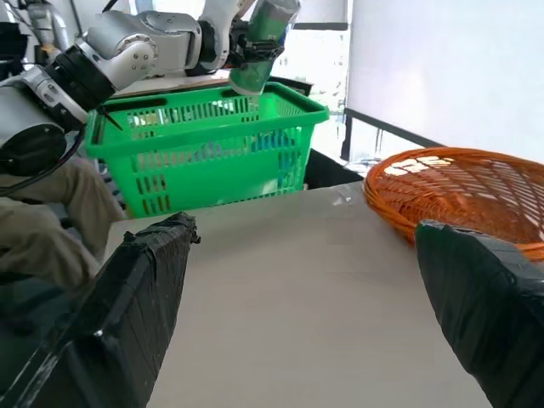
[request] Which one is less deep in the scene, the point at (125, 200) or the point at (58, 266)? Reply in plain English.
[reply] Comparing the point at (125, 200) and the point at (58, 266), the smaller distance from the camera belongs to the point at (125, 200).
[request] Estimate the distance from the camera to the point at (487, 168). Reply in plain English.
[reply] By my estimate, the point at (487, 168) is 52.0 cm from the camera.
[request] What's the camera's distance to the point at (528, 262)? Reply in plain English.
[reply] The point at (528, 262) has a depth from the camera of 6.8 cm.
